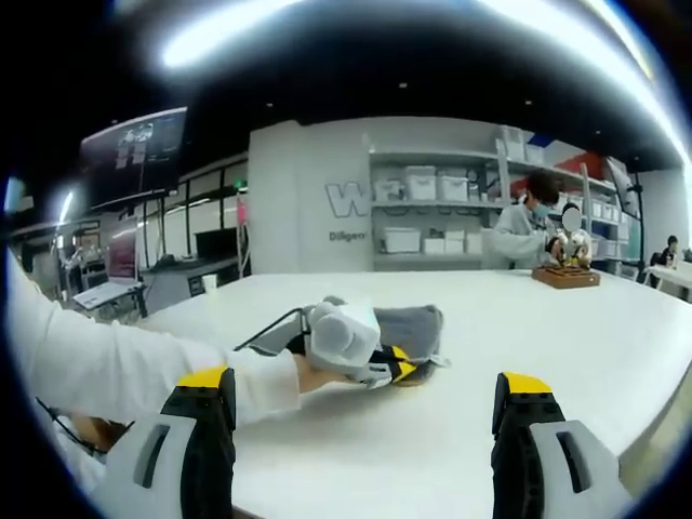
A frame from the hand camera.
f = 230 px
Camera-to-towel at pixel 416,321 range?
a) 78cm
b) 38cm
c) 54cm
d) 27cm
Answer:
c) 54cm
Is point 448,119 at a shallower depth than point 300,282?
a) No
b) Yes
Answer:
a) No
Depth-wise, which is further back, point 451,145 or point 224,253?
a) point 451,145
b) point 224,253
Answer:
b) point 224,253
Range to point 319,238?
a) 295cm
b) 589cm
Answer:
a) 295cm
Check whether the distance from the camera to point 490,210 is below 100cm.
a) No
b) Yes
Answer:
a) No
the depth at point 332,182?
a) 282cm
b) 580cm
Answer:
a) 282cm
How far does point 490,210 sit from the towel at pixel 416,321?
a) 410cm
b) 276cm
Answer:
b) 276cm
